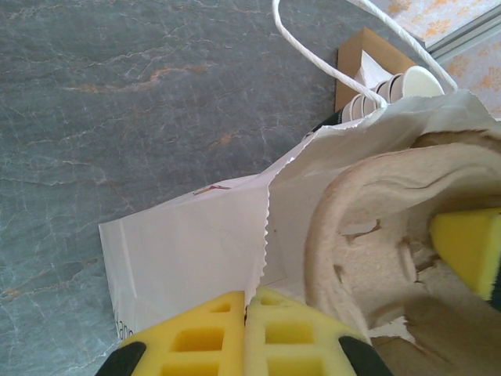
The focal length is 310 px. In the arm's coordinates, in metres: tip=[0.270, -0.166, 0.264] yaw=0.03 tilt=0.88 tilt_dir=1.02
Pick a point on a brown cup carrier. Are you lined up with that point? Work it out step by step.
Brown cup carrier: pixel (395, 191)
Going straight down, the gripper lands at: (116, 280)
Gap right in the image ≈ 0.049 m
Gap up in the image ≈ 0.037 m
Image right, in the arm's axes = (cos(yaw), sin(yaw)) = (cos(0.03), sin(0.03)) = (1.000, 0.030)
Image up, in the arm's axes = (-sin(yaw), cos(yaw)) = (-0.030, 1.000)
Move = gap right × image right + gap up × image up = 0.049 × (1.000, 0.030) + 0.037 × (-0.030, 1.000) = (0.048, 0.038) m
Goal = tip + move = (0.270, -0.166) + (0.048, 0.038) = (0.318, -0.128) m
Distance to move = √(0.048² + 0.038²) = 0.061 m
Lined up (within 0.02 m)? 0.061 ≥ 0.02, so no
